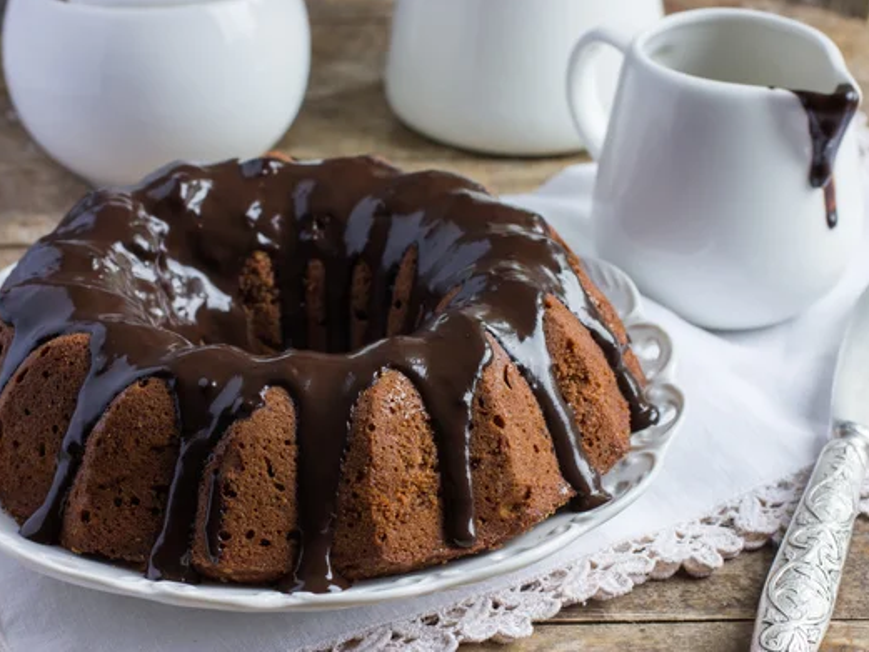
(1) longest dimension the chocolate drip on pitcher at (828, 137)
Solution: about 4.5 cm
(2) Estimate the white ceramic pitcher at (723, 162)'s real width, not how big it looks in the image.
Solution: about 9.0 cm
(3) Confirm or deny: the chocolate glaze at (210, 347) is wider than 8 cm.
Solution: yes
(4) Say how far the white ceramic pitcher at (723, 162) is from the chocolate drip on pitcher at (828, 137).
Solution: about 3.5 cm
(5) Is the pitcher handle at (586, 87) or the chocolate glaze at (210, 347) the nearer one?
Solution: the chocolate glaze
